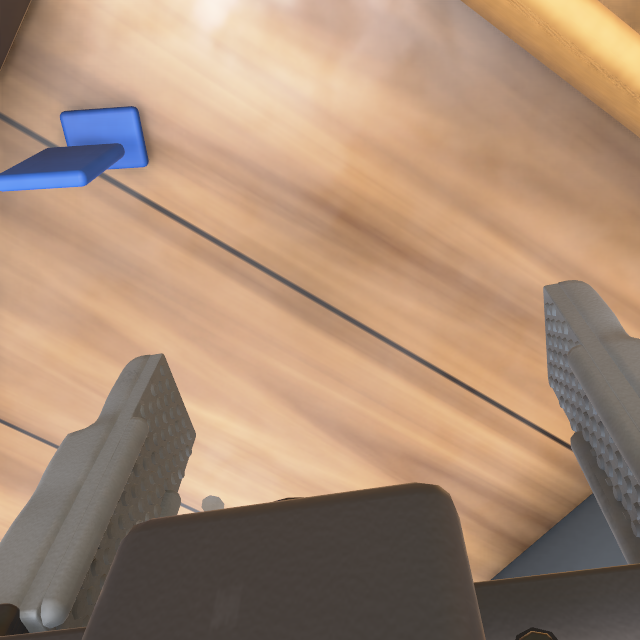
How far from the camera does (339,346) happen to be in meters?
0.270

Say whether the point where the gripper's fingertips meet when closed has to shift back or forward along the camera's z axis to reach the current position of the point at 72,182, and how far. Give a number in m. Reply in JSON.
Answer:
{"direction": "forward", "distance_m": 0.020}

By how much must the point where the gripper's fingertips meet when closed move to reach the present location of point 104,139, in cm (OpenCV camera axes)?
(-8.9, -7.8, 6.7)

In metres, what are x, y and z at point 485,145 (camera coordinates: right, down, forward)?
(0.061, -0.065, 0.226)

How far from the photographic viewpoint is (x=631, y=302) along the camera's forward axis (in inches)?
10.04

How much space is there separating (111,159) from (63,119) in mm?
42

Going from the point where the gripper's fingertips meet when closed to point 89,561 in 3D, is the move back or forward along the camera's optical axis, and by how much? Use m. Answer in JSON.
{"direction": "back", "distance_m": 0.054}

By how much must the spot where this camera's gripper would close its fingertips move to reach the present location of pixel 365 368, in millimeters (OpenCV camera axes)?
(11, 10, 117)

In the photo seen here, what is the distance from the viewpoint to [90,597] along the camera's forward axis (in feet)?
0.347

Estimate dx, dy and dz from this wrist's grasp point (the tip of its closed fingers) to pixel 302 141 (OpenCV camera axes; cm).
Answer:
(-1.6, -7.8, 7.0)

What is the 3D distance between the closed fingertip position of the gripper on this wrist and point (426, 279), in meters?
0.106

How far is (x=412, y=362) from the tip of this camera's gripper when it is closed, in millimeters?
120

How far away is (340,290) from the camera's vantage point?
25.7 cm

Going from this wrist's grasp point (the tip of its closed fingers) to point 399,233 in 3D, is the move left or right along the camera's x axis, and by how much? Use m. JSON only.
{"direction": "right", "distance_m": 0.023}

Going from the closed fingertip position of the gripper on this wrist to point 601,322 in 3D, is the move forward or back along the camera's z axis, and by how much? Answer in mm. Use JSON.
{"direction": "back", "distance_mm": 33}

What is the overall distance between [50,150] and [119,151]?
23 mm

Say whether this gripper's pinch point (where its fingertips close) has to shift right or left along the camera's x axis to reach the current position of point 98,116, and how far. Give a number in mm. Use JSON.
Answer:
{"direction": "left", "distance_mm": 89}

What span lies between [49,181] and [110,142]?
5.5 cm

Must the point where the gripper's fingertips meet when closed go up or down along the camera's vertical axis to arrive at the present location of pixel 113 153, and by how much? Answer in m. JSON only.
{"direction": "up", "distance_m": 0.066}

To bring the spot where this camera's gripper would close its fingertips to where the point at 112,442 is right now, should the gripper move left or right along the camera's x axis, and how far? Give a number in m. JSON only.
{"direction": "left", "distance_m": 0.052}
